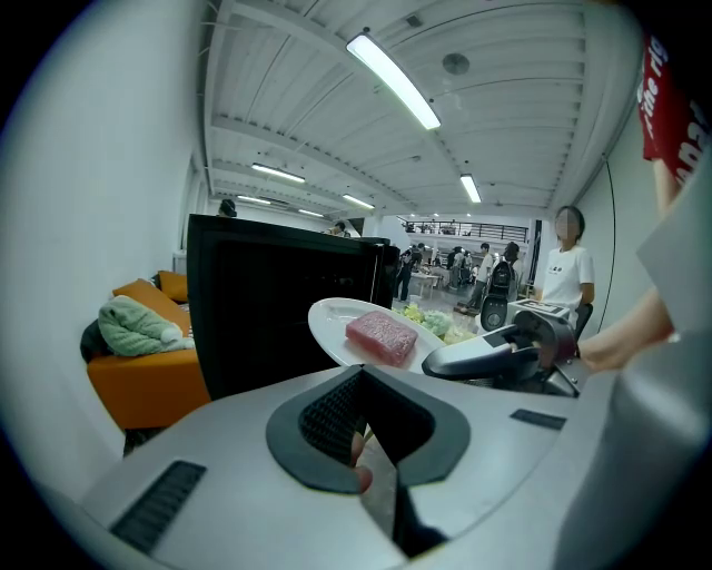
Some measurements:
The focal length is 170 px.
> The spot at pixel (432,355) vs the spot at pixel (325,138): is the first one nearer the camera? Answer yes or no.
Yes
> What's the range from the camera to the spot at pixel (468,182)? I need it in centimeters.
Approximately 232 cm
> The spot at pixel (355,170) and the spot at pixel (346,372): which is further from the camera?
The spot at pixel (355,170)
> How much distance lies between the spot at pixel (346,372) and the spot at pixel (325,138), point to point? I need it in centimeters.
Approximately 335 cm
> What's the camera's distance to the spot at pixel (392,158)? I need it in centimeters.
Approximately 269 cm
